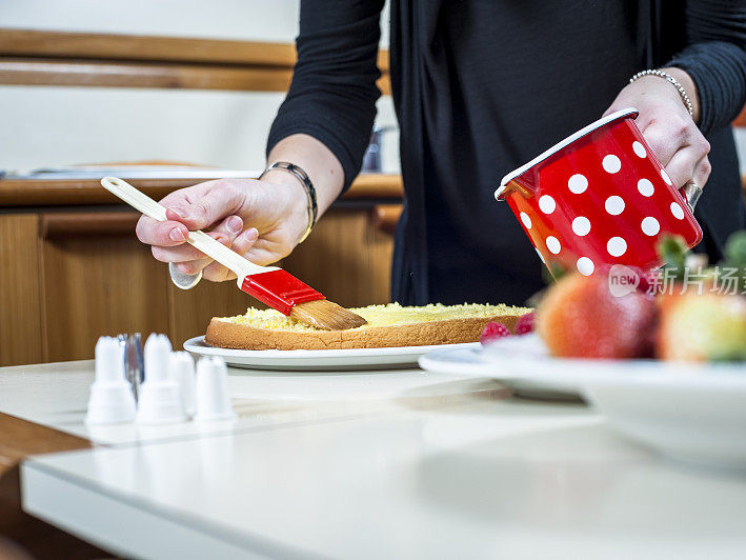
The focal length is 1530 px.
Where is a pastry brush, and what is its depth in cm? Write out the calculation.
Pixel: (250, 272)
Endpoints: (101, 181), (356, 326)
Size in pixels = sqrt((356 - 101)**2 + (326 - 181)**2) = 293 px
Physical size ~ 21.5 cm
Distance = focal length * physical size / size in pixels = 1530 * 21.5 / 293 = 112.3 cm
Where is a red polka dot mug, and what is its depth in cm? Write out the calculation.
Pixel: (600, 199)
Endpoints: (499, 188), (690, 210)
Size in pixels = sqrt((690 - 499)**2 + (210 - 188)**2) = 192 px
Physical size ~ 12.7 cm
Distance = focal length * physical size / size in pixels = 1530 * 12.7 / 192 = 101.2 cm
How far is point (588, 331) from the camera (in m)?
0.737
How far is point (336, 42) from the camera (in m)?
1.541
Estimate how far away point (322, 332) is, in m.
1.077
